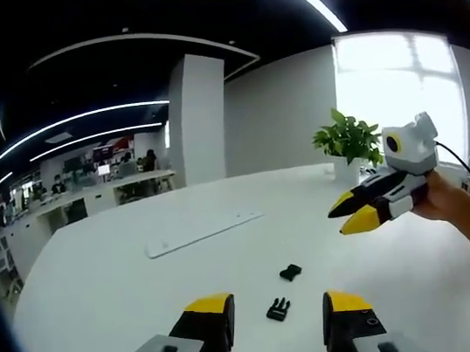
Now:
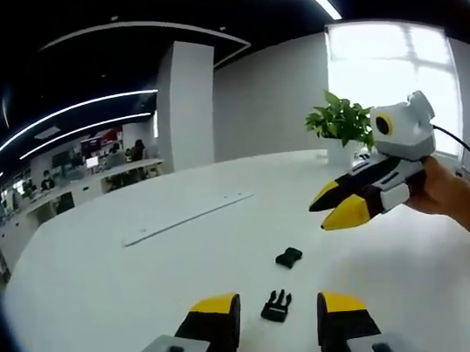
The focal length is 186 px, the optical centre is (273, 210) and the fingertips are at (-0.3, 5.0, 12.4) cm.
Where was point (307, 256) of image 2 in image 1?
[307, 270]
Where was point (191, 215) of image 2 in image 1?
[208, 232]
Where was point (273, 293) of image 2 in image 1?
[276, 299]
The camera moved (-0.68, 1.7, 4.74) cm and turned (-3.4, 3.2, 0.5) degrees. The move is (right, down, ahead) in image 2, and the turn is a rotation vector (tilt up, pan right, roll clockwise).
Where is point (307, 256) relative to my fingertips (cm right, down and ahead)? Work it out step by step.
Match in image 1: (307, 270)
Lens distortion: too large to triangulate
Depth ~ 21.3 cm
Right of the camera ~ 4.1 cm
Down from the camera ~ 5.5 cm
From the fingertips = (right, down, depth) - fingertips = (4.1, 5.5, 21.3) - (-0.3, 5.0, 12.4) = (4.4, 0.5, 8.9) cm
Between the fingers? no
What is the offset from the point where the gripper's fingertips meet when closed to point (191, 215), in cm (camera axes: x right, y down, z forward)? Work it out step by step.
Match in image 1: (208, 232)
Lens distortion: small
With the camera's turn undone = (208, 232) rotated by (3.4, -3.2, -0.5) degrees = (197, 222)
Disparity in y = 222 - 215 = 7 px, too small to triangulate
Depth ~ 32.9 cm
Right of the camera ~ -15.5 cm
Down from the camera ~ 1.0 cm
From the fingertips = (right, down, depth) - fingertips = (-15.5, 1.0, 32.9) - (-0.3, 5.0, 12.4) = (-15.2, -4.0, 20.5) cm
Between the fingers? no
